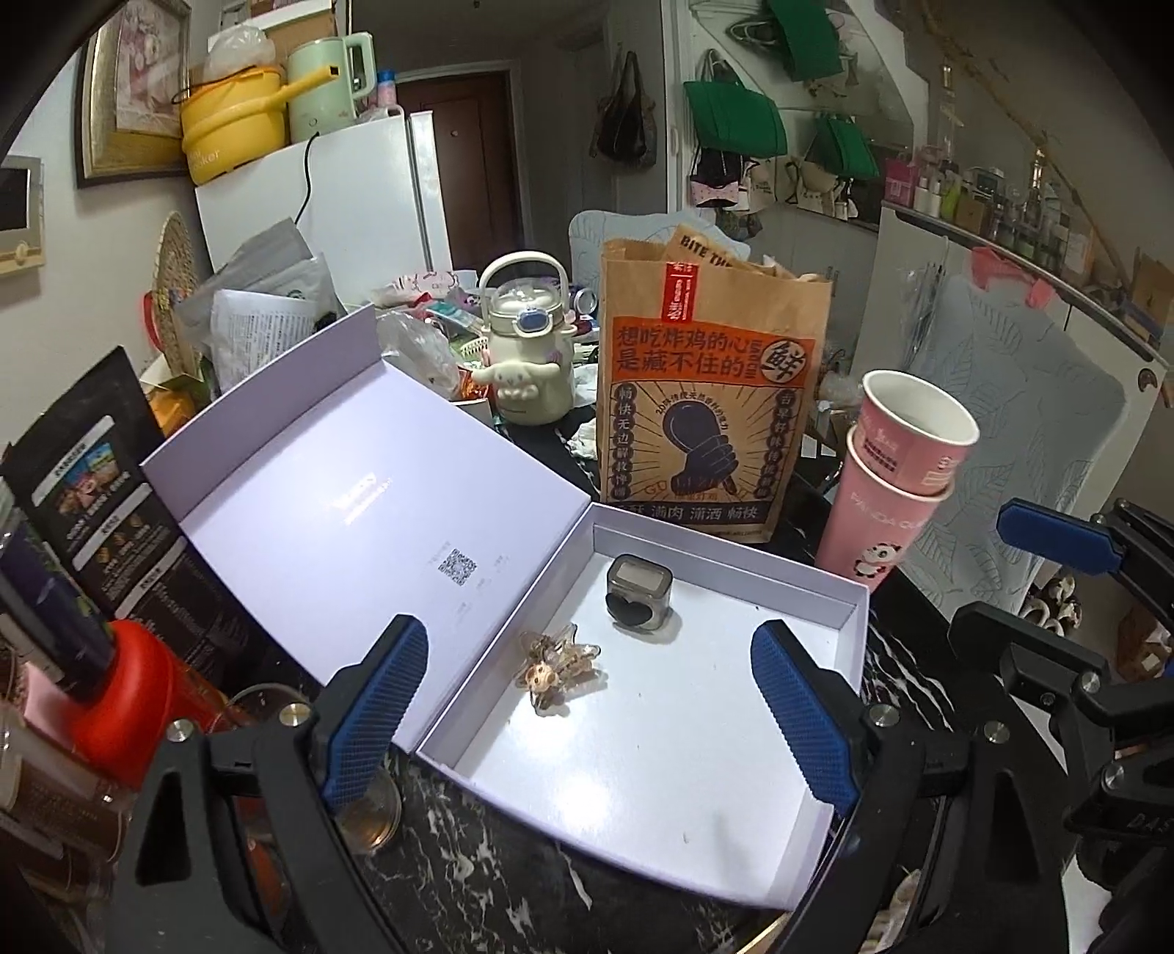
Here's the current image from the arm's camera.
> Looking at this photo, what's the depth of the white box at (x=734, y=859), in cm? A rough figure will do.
It's roughly 19cm from the lens.
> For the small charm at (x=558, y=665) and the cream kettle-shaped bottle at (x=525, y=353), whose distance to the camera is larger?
That's the cream kettle-shaped bottle.
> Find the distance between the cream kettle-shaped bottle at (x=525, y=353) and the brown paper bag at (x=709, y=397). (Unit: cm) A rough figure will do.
Straight line: 22cm.
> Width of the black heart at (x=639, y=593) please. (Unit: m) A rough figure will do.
Approximately 0.04m.
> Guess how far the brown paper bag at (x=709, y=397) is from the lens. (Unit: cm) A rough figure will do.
Roughly 29cm from the viewpoint.
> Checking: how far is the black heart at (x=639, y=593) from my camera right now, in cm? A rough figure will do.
About 30cm from the camera.
